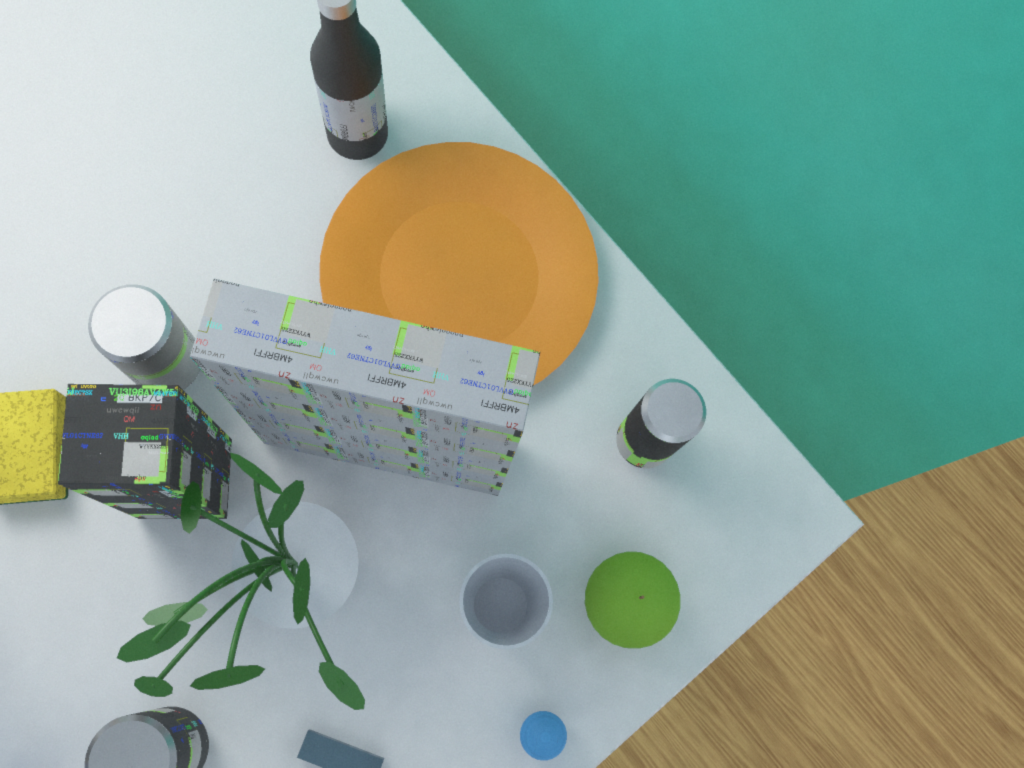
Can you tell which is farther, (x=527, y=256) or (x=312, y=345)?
(x=527, y=256)

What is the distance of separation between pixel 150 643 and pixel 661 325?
0.569 metres

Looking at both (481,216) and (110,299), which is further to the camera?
(481,216)

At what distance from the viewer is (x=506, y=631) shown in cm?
92.9

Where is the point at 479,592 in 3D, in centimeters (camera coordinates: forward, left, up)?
(93.6, 2.9, -18.4)

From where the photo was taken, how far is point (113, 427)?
74.8 cm

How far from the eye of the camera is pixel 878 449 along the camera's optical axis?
3.588 ft

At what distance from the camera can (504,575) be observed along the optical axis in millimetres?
929

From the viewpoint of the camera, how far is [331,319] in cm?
68.3

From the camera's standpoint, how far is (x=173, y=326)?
86.4cm

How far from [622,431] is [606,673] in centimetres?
21.2

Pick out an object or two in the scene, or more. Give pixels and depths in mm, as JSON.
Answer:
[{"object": "bottle", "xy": [349, 81], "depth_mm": 893}, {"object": "block", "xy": [335, 753], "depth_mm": 887}]

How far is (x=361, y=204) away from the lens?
3.292 ft

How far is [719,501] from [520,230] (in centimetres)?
31.7

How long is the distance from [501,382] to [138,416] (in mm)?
268

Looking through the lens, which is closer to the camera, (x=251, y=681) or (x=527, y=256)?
(x=251, y=681)

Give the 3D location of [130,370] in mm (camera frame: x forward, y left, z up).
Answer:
(874, 313, 11)

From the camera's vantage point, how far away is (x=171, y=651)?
0.911 m
